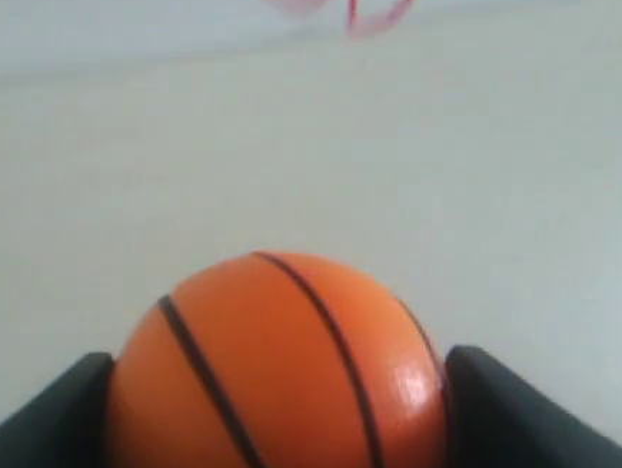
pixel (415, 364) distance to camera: 4 inches
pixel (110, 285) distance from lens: 12 inches
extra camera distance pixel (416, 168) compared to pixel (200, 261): 3 inches
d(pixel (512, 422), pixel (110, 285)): 9 inches
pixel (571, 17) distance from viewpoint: 19 inches
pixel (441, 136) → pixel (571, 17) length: 6 inches
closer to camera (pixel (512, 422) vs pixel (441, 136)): pixel (512, 422)
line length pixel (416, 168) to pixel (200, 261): 5 inches
